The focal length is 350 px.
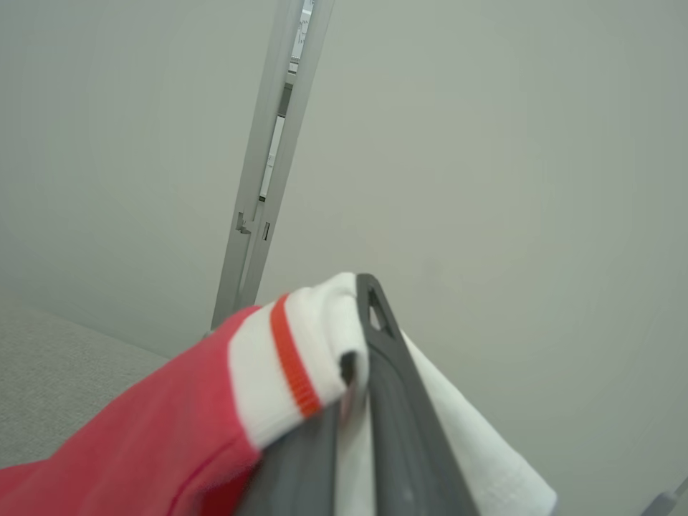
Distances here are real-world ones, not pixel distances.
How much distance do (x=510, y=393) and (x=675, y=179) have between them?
466 mm

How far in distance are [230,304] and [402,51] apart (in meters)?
0.551

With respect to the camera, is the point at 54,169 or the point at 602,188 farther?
the point at 54,169

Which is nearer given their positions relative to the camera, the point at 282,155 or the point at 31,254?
the point at 282,155

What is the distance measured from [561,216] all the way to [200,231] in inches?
25.47

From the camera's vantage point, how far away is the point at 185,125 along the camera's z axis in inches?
24.45

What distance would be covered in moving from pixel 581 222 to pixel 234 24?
0.663 meters

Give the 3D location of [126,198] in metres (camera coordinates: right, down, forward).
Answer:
(-0.418, -0.115, 0.671)

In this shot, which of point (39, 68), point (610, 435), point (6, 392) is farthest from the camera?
point (610, 435)

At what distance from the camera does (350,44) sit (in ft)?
1.832

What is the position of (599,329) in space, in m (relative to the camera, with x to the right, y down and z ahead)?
(0.467, 0.131, 0.639)

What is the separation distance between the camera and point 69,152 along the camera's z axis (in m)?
0.659

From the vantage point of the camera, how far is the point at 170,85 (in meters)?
0.605

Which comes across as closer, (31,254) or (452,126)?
(452,126)

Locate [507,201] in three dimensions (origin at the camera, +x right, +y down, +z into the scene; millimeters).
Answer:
(275, -96, 594)

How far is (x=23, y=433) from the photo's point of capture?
28.5cm

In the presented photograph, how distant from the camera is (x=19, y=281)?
750mm

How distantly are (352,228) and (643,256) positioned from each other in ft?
1.656

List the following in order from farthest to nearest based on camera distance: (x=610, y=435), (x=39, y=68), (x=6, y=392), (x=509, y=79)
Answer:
1. (x=610, y=435)
2. (x=39, y=68)
3. (x=509, y=79)
4. (x=6, y=392)

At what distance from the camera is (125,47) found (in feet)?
1.951

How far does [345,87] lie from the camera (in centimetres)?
57.6

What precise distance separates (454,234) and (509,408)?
0.375 m

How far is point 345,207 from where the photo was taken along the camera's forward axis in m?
0.629
